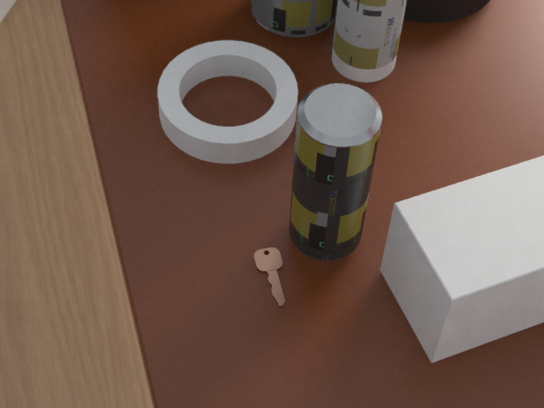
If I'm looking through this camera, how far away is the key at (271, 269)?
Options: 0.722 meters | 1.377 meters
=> 0.722 meters
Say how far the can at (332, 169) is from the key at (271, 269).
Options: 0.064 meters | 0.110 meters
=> 0.110 meters
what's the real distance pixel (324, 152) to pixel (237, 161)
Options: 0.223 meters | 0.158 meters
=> 0.158 meters
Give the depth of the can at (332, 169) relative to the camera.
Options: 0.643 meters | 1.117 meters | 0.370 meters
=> 0.643 meters
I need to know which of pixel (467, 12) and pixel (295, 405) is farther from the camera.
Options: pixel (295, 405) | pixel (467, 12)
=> pixel (467, 12)
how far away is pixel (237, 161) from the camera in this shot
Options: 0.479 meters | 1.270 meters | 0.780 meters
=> 0.780 meters
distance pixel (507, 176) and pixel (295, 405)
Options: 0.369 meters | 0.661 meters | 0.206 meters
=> 0.206 meters
